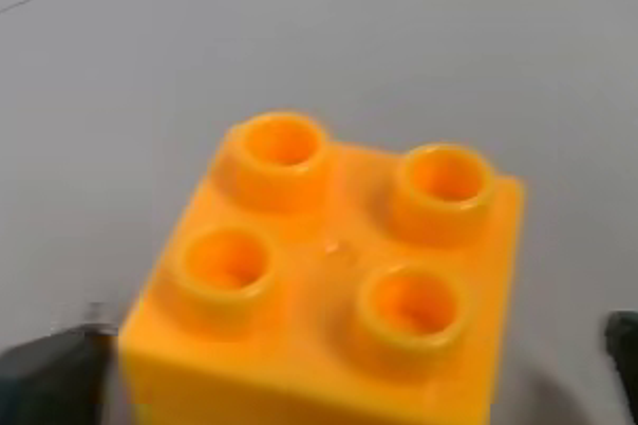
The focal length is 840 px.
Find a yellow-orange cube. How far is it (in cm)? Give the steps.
Position in the image: (313, 333)
Edge pixels: (142, 294), (491, 394)
Span in the image = √((491 − 142)² + (394 − 294)²) = 363 px
Real span ≈ 3.4 cm
Distance = focal length × real span ÷ span in the image = 840 × 3.4 ÷ 363 = 7.9 cm
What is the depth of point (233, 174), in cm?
8.8
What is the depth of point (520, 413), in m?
0.12
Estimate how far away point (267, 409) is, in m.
0.08
